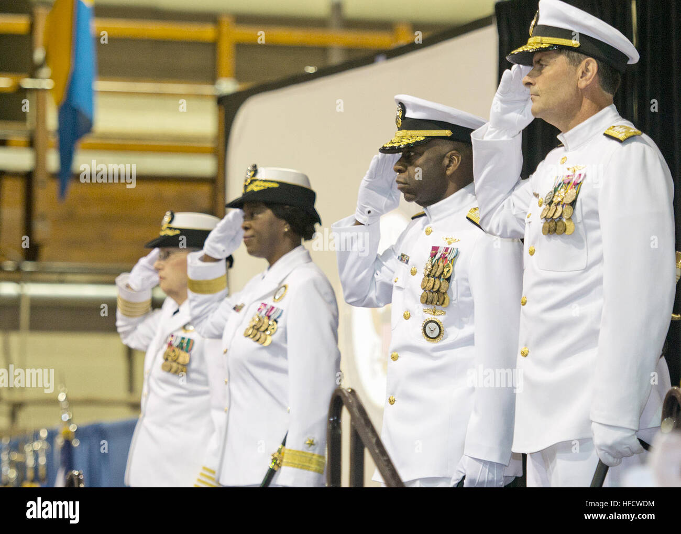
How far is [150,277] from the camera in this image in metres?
8.59

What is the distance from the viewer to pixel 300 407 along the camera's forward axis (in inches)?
211

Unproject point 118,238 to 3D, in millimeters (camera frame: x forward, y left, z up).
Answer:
(15328, 1886, 243)

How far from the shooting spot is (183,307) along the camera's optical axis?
770 cm

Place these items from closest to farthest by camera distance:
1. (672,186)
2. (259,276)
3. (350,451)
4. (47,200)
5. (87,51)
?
(672,186)
(350,451)
(259,276)
(87,51)
(47,200)

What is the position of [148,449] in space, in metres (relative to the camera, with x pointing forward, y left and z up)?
(7.43, 0.79, -0.75)

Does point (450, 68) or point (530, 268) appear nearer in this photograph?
point (530, 268)

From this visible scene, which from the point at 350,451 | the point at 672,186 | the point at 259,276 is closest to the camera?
the point at 672,186

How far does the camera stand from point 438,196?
16.3 feet

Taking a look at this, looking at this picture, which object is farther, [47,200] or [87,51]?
[47,200]

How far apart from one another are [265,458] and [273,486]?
26cm

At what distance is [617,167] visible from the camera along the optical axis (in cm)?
389

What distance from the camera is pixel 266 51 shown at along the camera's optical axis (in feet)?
52.3

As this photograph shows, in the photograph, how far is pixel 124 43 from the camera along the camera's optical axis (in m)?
15.8

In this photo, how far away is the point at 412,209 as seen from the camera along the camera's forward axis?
25.8 ft

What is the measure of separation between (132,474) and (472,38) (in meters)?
2.28

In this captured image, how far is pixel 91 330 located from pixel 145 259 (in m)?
6.96

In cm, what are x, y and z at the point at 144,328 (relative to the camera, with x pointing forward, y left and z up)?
(862, 94, -29)

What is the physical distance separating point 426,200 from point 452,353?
1.74 feet

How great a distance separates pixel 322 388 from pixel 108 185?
34.0 ft

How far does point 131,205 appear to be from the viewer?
15.5 m

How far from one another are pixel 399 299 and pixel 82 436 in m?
5.34

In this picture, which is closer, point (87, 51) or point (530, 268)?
point (530, 268)
